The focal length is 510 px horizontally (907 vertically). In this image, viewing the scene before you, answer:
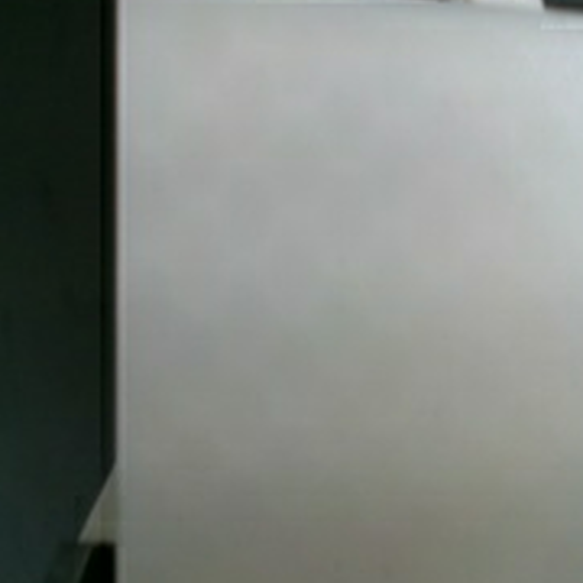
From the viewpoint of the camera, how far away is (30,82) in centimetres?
22.3

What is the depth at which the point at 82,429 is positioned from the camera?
0.242 meters

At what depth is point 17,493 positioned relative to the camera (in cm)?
24.9

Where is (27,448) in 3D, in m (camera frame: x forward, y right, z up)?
(0.246, -0.124, -0.042)

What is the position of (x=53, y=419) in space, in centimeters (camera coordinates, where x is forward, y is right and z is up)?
(24.3, -11.0, -3.4)

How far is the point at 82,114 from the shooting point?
0.734 ft

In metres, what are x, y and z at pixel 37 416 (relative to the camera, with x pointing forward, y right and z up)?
(0.243, -0.118, -0.033)

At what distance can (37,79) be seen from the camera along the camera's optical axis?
22.3cm

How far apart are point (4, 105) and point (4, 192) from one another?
2.1 cm

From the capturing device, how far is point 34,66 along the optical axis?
0.728ft

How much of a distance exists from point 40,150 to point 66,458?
0.080m

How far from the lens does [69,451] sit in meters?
0.244

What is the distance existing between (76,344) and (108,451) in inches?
1.23

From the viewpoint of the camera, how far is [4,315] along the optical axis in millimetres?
237

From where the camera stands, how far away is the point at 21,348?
239mm
